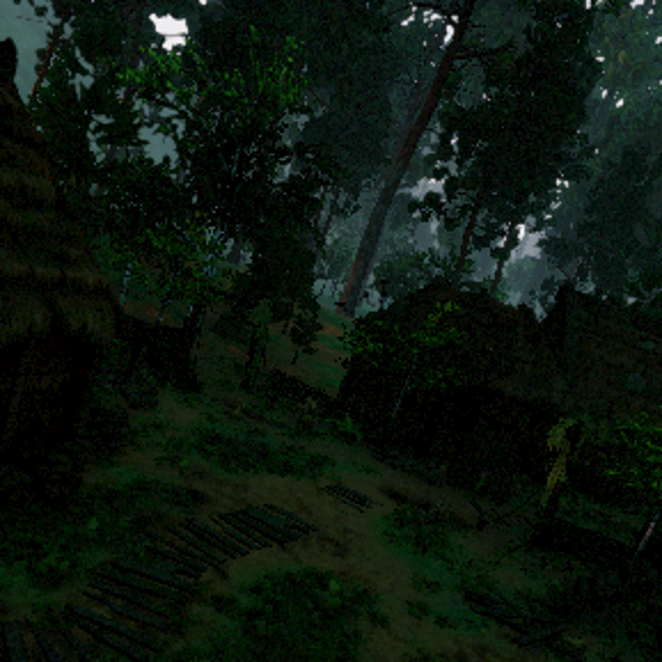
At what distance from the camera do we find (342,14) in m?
71.1

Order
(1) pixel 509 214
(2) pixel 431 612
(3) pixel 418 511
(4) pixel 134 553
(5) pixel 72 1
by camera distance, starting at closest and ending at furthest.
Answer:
(4) pixel 134 553 < (2) pixel 431 612 < (3) pixel 418 511 < (5) pixel 72 1 < (1) pixel 509 214

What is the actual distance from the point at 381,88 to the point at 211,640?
6889cm

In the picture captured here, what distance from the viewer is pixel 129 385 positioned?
21.1m

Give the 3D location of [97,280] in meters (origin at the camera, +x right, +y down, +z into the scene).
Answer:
(-4.68, -0.93, 14.54)

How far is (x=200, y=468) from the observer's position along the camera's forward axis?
17.5 m

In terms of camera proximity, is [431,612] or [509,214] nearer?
[431,612]

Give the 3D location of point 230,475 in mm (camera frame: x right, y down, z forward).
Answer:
(-2524, 3638, 17681)

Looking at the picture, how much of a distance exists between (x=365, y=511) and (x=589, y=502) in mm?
13864

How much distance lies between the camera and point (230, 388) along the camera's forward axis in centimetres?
2878

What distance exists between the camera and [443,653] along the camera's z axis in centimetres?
1252

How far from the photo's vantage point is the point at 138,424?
752 inches

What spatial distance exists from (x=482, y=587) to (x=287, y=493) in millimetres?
4999

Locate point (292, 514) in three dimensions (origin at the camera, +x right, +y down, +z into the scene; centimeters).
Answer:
(-94, 435, 1671)

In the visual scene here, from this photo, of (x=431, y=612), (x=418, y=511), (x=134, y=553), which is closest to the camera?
(x=134, y=553)

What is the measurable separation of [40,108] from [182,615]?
116 ft

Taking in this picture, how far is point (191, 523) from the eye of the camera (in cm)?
1435

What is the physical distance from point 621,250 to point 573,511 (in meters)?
52.7

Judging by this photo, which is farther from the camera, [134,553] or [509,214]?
[509,214]

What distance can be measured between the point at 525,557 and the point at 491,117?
53.8m

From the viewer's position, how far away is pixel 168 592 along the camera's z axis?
11.2 metres

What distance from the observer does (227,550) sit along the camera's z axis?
44.5 feet
